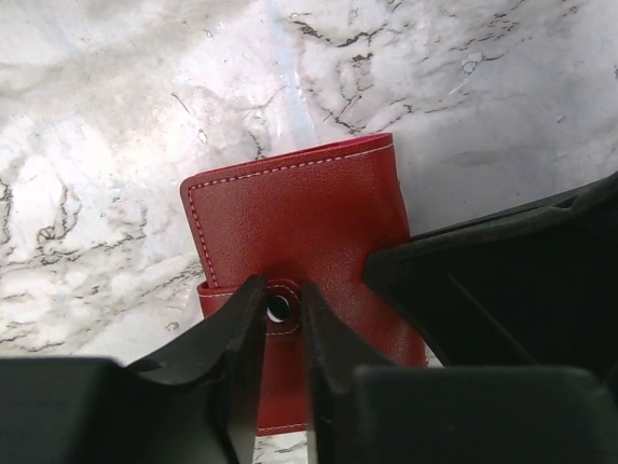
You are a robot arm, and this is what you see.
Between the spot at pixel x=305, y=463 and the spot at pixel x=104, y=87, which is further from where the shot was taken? spot at pixel x=305, y=463
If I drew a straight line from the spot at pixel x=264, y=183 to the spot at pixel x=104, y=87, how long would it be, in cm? 7.1
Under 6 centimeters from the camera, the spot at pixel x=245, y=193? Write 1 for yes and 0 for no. 0
